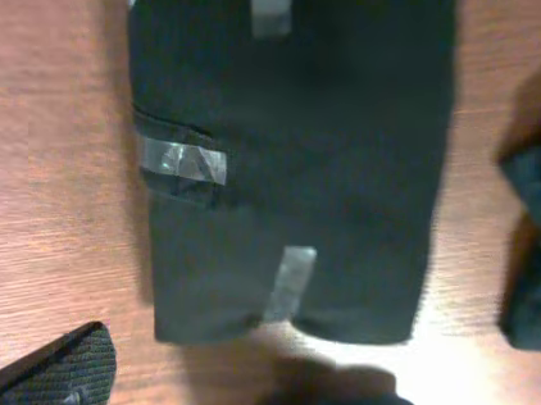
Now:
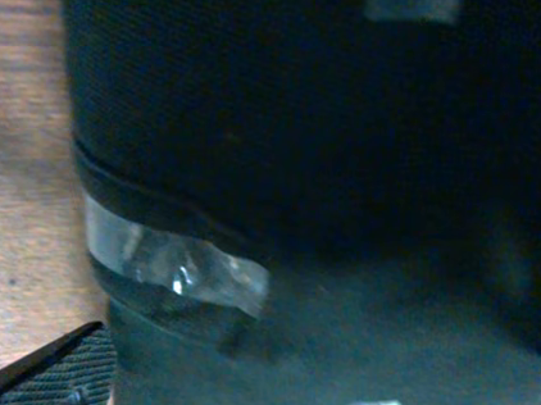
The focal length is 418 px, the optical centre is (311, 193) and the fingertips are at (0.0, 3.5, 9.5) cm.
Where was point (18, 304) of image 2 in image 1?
[92, 237]
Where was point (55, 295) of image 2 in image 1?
[114, 230]
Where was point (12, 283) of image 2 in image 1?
[88, 222]
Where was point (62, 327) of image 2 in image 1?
[117, 253]
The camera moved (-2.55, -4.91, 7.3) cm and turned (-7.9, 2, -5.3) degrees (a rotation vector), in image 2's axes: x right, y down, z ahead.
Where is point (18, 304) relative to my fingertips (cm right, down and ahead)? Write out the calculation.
Same point in image 1: (92, 237)
Lens distortion: small
Corrected for the turn = (92, 237) rotated by (7.9, -2, 5.3) degrees = (73, 158)
Shift in y = 158 - 304 = -146 px
Pixels from centre = 158 - 193 = -35 px
Depth = (focal length × move down - pixels from centre × move ahead) / shift = (418 × (-4.91) - (-35) × 7.3) / (-146) = (-2052.38 - (-255.5)) / (-146) = -1796.88 / (-146) = 12.3 cm
Right of the camera ≈ -8.8 cm
Down from the camera ≈ 3.3 cm
Offset = (right, down, depth) - fingertips = (-8.8, 3.3, 12.3) - (0.0, 3.5, 9.5) = (-8.8, -0.2, 2.8) cm
Would closing now pinch that exact spot? no
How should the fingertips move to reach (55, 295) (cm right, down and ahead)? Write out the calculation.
Same point in image 1: (114, 230)
Lens distortion: small
Corrected for the turn = (114, 230) rotated by (7.9, -2, 5.3) degrees = (96, 153)
Shift in y = 153 - 295 = -142 px
Pixels from centre = 153 - 193 = -40 px
Depth = (focal length × move down - pixels from centre × move ahead) / shift = (418 × (-4.91) - (-40) × 7.3) / (-142) = (-2052.38 - (-292)) / (-142) = -1760.38 / (-142) = 12.4 cm
Right of the camera = (x - centre x) × depth / focal length = (55 - 311) × 12.4 / 418 = -7.6 cm
Down from the camera = (y - centre y) × depth / focal length = (295 - 193) × 12.4 / 418 = 3.0 cm
Offset = (right, down, depth) - fingertips = (-7.6, 3.0, 12.4) - (0.0, 3.5, 9.5) = (-7.6, -0.5, 2.9) cm
Would closing now pinch that exact spot? no
